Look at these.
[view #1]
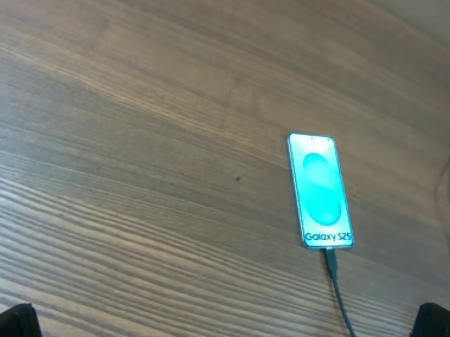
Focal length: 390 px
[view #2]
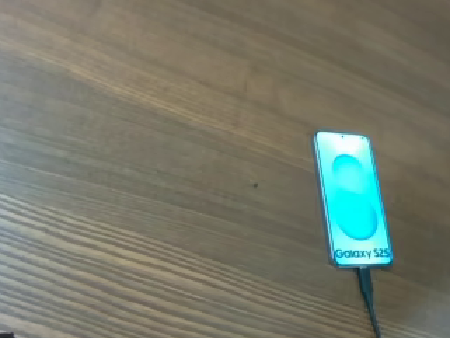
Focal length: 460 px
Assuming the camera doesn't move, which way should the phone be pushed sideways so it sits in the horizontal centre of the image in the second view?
left
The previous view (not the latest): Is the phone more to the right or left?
right
